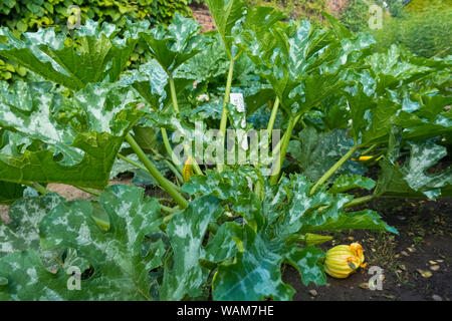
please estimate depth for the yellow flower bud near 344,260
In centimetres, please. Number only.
129.8
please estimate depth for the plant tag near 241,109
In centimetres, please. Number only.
148.3
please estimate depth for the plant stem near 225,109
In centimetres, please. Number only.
139.9
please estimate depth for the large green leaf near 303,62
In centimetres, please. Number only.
137.2
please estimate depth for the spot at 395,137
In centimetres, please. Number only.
135.3
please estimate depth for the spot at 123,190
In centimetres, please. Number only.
115.1
